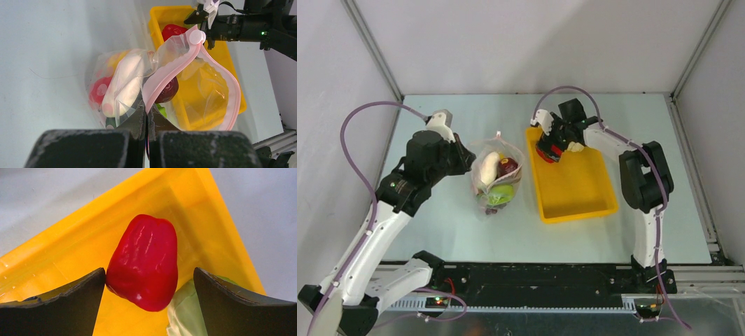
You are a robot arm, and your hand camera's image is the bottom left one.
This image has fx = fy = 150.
The range from the camera to the red pepper at pixel (x=143, y=262) is 13.2 centimeters.
To grasp the red pepper at pixel (x=143, y=262), the gripper must open about 6.3 centimeters.
From the look of it, the pale cabbage at pixel (x=184, y=313) is 14.8 centimeters from the camera.
